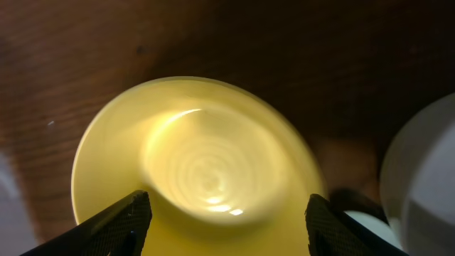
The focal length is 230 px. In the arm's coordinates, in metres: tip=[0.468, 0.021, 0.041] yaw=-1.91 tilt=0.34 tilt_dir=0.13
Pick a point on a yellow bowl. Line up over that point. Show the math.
Yellow bowl: pixel (108, 177)
Where the gripper would land: (237, 174)
Offset right in the picture ≈ -0.072 m
Offset up in the picture ≈ 0.001 m
Picture right, in the arm's axes = (cos(yaw), sin(yaw)) = (cos(-1.91), sin(-1.91)) = (-0.333, -0.943)
Picture up, in the arm's axes = (-sin(yaw), cos(yaw)) = (0.943, -0.333)
Move = offset right × picture right + offset up × picture up = -0.072 × (-0.333, -0.943) + 0.001 × (0.943, -0.333) = (0.025, 0.068) m
New position = tip + move = (0.468, 0.021) + (0.025, 0.068) = (0.493, 0.089) m
Length of the move = √(0.025² + 0.068²) = 0.072 m
Lined up before moving (within 0.02 m)? 0.072 ≥ 0.02, so no
